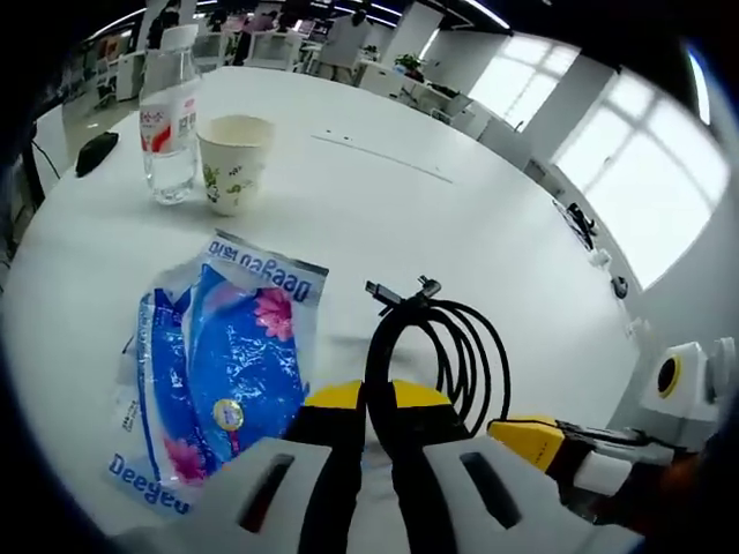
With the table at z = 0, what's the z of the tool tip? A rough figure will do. approximately 5 centimeters
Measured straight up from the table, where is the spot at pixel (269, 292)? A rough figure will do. approximately 2 centimeters
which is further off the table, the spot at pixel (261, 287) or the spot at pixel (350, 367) the spot at pixel (261, 287)
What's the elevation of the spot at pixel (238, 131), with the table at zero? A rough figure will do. approximately 7 centimeters
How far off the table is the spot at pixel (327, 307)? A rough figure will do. approximately 0 centimeters
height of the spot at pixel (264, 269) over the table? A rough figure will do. approximately 2 centimeters
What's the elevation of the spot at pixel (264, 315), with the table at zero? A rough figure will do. approximately 2 centimeters
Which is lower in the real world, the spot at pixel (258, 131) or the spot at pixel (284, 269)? the spot at pixel (284, 269)
